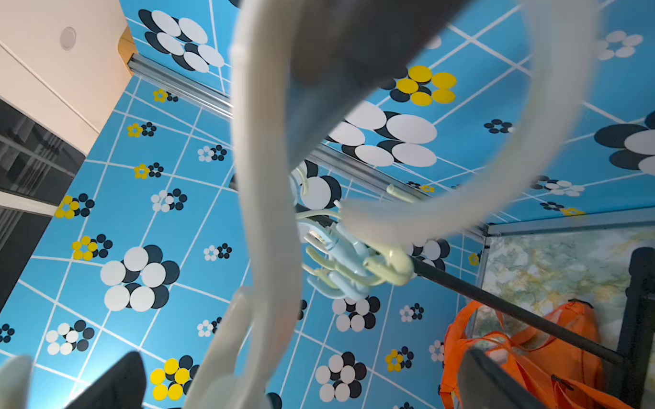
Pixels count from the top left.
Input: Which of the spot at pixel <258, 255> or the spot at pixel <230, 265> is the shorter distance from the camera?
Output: The spot at pixel <258, 255>.
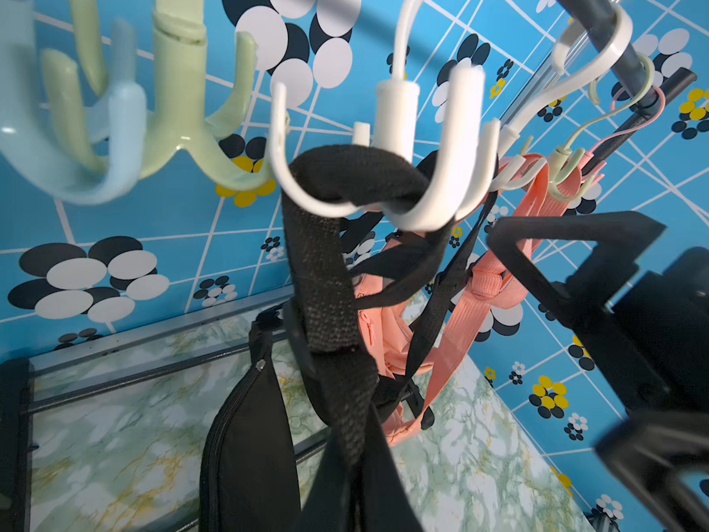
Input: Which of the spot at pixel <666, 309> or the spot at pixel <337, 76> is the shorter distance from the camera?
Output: The spot at pixel <666, 309>.
